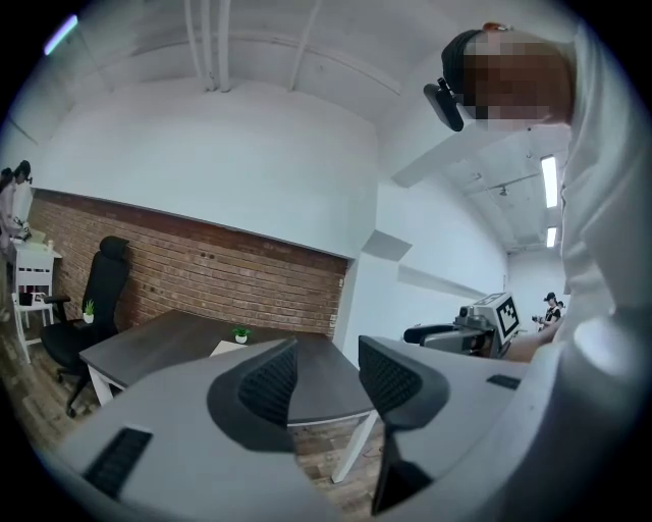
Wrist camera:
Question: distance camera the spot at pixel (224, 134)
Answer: around 91 cm

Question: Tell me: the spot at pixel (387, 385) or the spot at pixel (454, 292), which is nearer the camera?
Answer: the spot at pixel (387, 385)

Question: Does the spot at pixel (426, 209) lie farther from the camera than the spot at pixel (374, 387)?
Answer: yes

